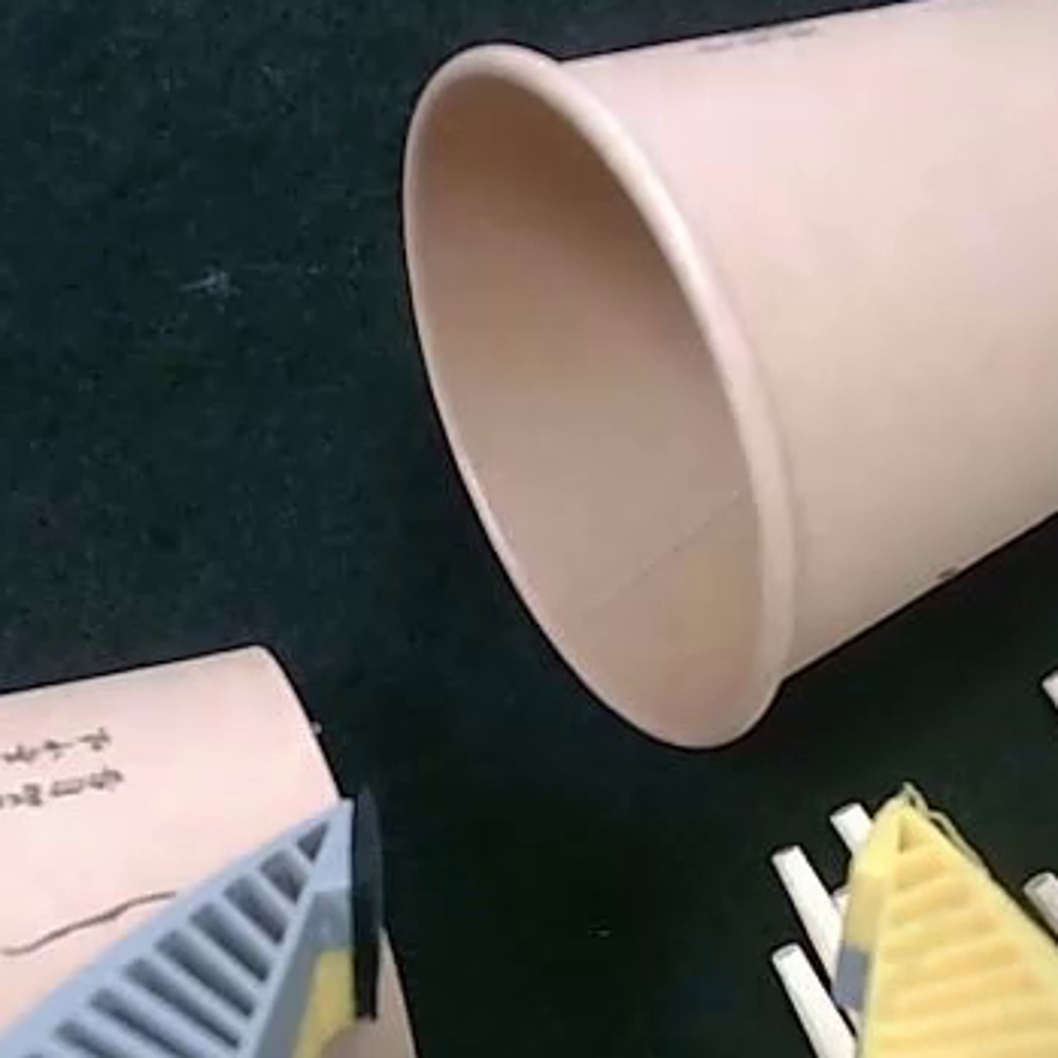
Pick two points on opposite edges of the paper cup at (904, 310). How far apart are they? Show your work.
Actual span ≈ 5.3 cm
Endpoints: (866, 13), (940, 581)
Span in pixels = √((940 - 866)² + (581 - 13)²) = 573 px
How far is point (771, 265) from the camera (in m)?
0.110
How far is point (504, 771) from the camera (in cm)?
18.0
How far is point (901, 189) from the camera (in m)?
0.117
